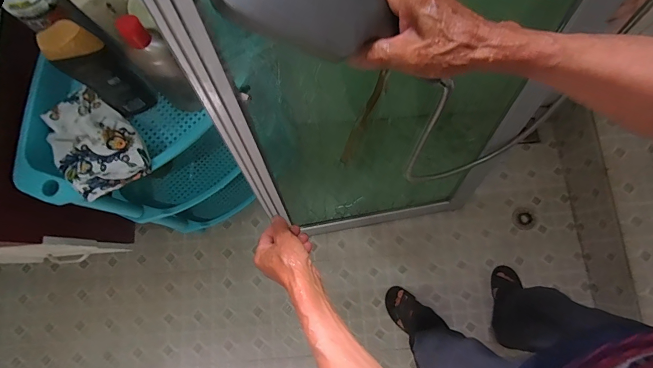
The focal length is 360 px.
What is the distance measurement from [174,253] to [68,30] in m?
0.919

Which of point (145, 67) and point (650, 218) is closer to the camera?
point (145, 67)

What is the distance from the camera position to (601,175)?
109.8 centimetres

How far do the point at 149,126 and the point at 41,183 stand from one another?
19.3 cm

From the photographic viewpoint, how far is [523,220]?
1272 mm

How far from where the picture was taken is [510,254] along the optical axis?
1.240m

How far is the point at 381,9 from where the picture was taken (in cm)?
31.7

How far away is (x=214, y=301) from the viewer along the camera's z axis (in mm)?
1224

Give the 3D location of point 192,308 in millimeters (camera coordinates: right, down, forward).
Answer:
(-453, 423, 1210)

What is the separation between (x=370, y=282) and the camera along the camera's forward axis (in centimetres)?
123.2

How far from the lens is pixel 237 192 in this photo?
1218mm

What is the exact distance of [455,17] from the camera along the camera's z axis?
0.302 m

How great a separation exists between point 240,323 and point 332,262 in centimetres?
37.0

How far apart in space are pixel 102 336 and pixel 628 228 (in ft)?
5.590

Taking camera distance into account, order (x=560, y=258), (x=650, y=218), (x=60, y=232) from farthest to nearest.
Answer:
(x=560, y=258) > (x=650, y=218) > (x=60, y=232)

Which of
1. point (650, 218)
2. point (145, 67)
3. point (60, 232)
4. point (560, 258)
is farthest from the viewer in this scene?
point (560, 258)

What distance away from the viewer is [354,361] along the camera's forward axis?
0.363m

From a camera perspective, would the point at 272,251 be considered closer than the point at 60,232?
Yes

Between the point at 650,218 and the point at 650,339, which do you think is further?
the point at 650,218

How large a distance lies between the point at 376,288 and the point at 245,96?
87.5 cm

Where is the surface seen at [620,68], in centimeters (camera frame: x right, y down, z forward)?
(23.3, -9.1, 28.3)

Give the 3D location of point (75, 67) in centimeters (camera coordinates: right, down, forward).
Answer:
(-37.2, -17.2, 52.9)

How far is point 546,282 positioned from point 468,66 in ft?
3.828
